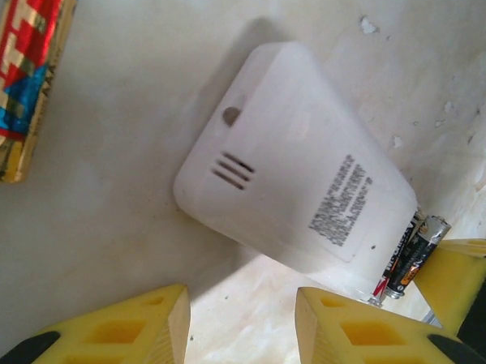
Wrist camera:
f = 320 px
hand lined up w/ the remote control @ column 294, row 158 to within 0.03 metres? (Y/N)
N

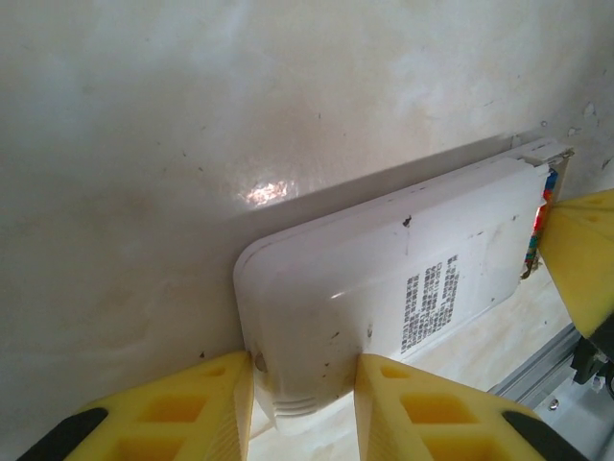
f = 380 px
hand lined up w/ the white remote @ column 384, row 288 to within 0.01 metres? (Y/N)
N

